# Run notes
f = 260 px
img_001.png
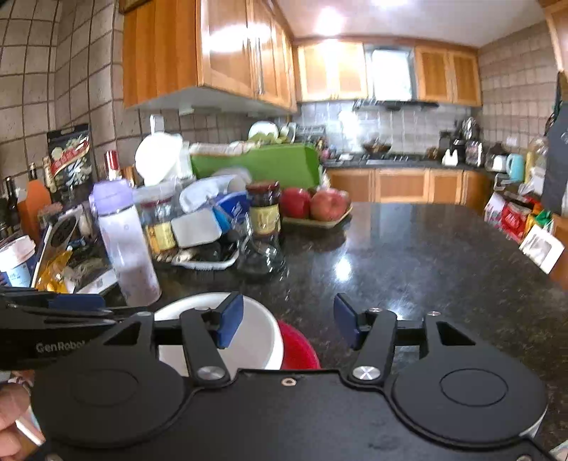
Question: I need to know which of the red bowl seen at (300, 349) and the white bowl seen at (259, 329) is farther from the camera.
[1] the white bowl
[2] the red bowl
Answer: 2

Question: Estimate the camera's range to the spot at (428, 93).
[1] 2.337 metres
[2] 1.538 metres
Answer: 1

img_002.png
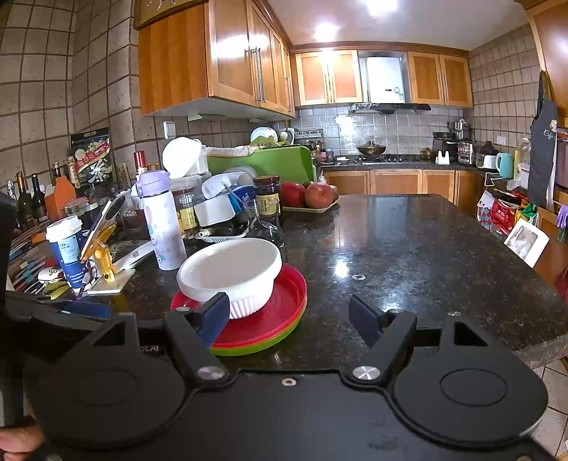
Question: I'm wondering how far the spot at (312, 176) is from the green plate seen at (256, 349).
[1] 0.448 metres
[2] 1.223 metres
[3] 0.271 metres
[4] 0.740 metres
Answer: 4

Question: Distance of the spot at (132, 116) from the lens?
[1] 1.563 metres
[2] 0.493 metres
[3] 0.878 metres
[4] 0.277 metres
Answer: 3

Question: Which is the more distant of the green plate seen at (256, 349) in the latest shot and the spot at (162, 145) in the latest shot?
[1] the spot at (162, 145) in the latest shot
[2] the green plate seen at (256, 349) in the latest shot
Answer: 1

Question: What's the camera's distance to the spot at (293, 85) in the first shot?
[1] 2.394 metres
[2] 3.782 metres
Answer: 1

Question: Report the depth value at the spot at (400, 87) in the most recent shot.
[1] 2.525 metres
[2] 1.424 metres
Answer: 1

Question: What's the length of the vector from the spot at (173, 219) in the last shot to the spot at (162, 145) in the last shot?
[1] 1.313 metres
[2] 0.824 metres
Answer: 2

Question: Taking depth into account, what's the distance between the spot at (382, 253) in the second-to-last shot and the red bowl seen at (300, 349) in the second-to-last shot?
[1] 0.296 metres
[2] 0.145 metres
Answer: 1

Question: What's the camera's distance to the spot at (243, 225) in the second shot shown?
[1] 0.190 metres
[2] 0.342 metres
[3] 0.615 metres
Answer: 3

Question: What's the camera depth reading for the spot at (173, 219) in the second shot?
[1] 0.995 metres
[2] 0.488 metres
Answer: 2

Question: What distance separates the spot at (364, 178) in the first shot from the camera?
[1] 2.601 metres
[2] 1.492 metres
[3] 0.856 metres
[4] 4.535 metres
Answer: 1

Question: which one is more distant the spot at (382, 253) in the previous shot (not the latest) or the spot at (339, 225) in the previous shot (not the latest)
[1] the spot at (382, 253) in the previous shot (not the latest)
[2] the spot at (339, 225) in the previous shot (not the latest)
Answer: 2

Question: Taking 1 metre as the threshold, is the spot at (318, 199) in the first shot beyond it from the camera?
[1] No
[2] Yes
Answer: 1

